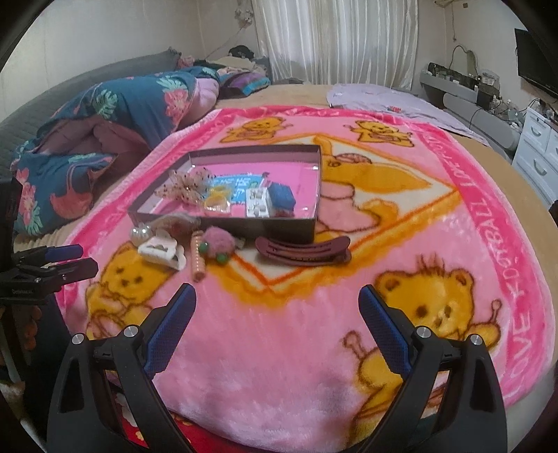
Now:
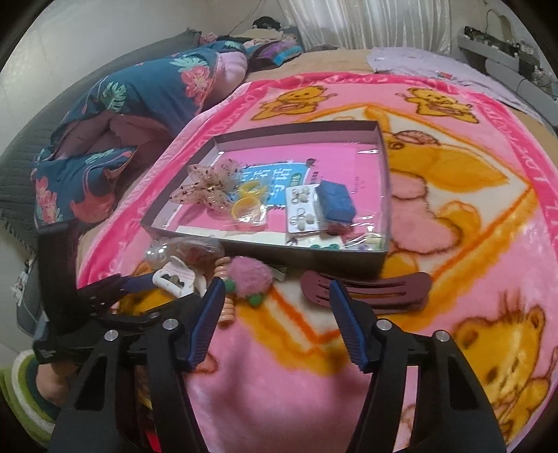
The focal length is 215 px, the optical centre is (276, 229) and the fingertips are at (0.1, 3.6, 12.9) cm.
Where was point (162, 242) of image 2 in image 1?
[146, 224]
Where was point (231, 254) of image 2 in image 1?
[205, 225]
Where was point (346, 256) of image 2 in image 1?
[286, 224]
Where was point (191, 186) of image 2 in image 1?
[172, 186]
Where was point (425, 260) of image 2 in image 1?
[349, 235]
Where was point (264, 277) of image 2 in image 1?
[229, 241]
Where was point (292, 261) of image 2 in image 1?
[249, 234]
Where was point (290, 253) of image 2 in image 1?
[248, 223]
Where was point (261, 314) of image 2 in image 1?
[226, 269]
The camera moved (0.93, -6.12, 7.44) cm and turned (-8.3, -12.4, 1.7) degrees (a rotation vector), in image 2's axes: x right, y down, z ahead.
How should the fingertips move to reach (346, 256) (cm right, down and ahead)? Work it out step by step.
In image 1: (286, 224)
Lens distortion: small
With the camera's turn undone = (286, 224) rotated by (8.3, 12.4, -1.7) degrees = (334, 191)
Parallax in y = 191 − 256 = -65 px
Pixels from centre = 191 − 229 = -38 px
Depth = (focal length × move down − pixels from centre × move ahead) ÷ parallax = (215 × (-6.12) − (-38) × 7.44) ÷ (-65) = (-1315.8 − (-282.72)) ÷ (-65) = -1033.08 ÷ (-65) = 15.9 cm
Right of the camera ≈ 5.4 cm
Down from the camera ≈ 2.2 cm
Offset = (right, down, depth) − fingertips = (5.4, 2.2, 15.9) − (0.1, 3.6, 12.9) = (5.3, -1.4, 3.0) cm
Would closing now pinch that exact spot? no
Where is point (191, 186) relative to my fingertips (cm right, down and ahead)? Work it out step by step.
In image 1: (172, 186)
Lens distortion: too large to triangulate
Depth by eye ≈ 28.0 cm
Right of the camera ≈ -11.9 cm
Down from the camera ≈ -5.9 cm
Offset = (right, down, depth) − fingertips = (-11.9, -5.9, 28.0) − (0.1, 3.6, 12.9) = (-12.0, -9.5, 15.1) cm
Would closing now pinch that exact spot? no
